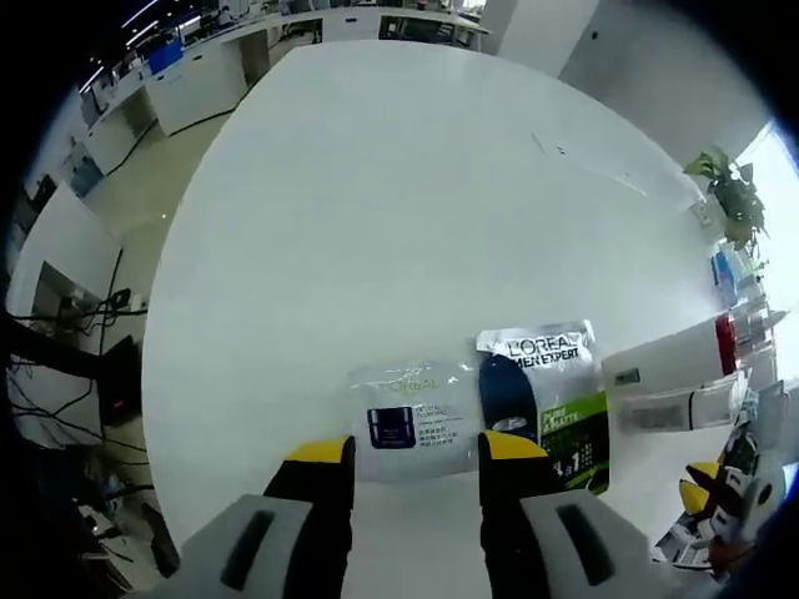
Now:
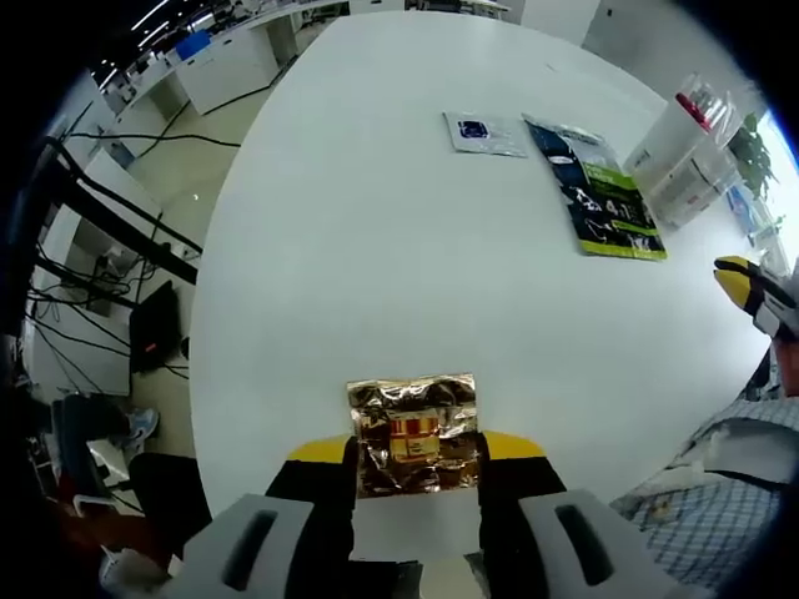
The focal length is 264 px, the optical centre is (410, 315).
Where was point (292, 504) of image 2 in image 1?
on the gripper
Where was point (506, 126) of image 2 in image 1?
[444, 375]
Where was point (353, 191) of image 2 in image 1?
hidden
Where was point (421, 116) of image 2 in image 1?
[323, 374]
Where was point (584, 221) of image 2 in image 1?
hidden
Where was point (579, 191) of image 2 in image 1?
hidden
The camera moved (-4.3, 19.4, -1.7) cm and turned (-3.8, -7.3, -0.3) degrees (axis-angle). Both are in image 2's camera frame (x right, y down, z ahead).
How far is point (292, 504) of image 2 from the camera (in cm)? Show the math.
Same point in image 1: it moves with the camera, so can't triangulate
Depth ~ 5.6 cm
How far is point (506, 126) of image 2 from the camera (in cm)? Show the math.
Same point in image 1: (444, 375)
Lens distortion: too large to triangulate
Depth ~ 17.8 cm
